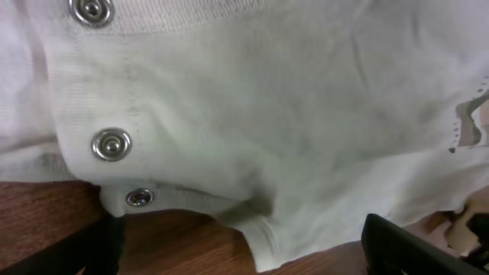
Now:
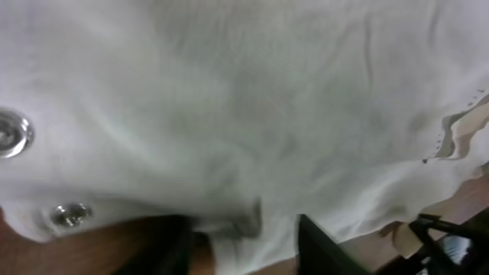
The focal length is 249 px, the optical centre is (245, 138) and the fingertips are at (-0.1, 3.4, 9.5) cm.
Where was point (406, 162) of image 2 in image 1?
[423, 152]
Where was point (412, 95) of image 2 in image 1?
[414, 92]
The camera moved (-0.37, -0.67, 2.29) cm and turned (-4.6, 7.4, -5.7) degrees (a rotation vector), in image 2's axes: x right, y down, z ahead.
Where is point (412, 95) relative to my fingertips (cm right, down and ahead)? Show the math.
Same point in image 1: (414, 92)
Lens distortion: small
With the camera's turn undone = (414, 92) rotated by (4.6, -7.4, 5.7) degrees = (377, 90)
Disparity in x = 377 - 412 = -35 px
Pixels from centre = 377 - 245 = 132 px
Depth = (focal length * move right - pixels from centre * move ahead) / disparity = (249 * (-0.37) - 132 * 2.29) / (-35) = (-92.13 - 302.28) / (-35) = -394.41 / (-35) = 11.3 cm
Right of the camera = (x - centre x) * depth / focal length = (412 - 245) * 11.3 / 249 = 7.6 cm
Down from the camera = (y - centre y) * depth / focal length = (95 - 138) * 11.3 / 249 = -2.0 cm
From the fingertips = (right, down, depth) - fingertips = (7.6, -2.0, 11.3) - (-0.1, 3.4, 9.5) = (7.7, -5.4, 1.8) cm
Between the fingers? no
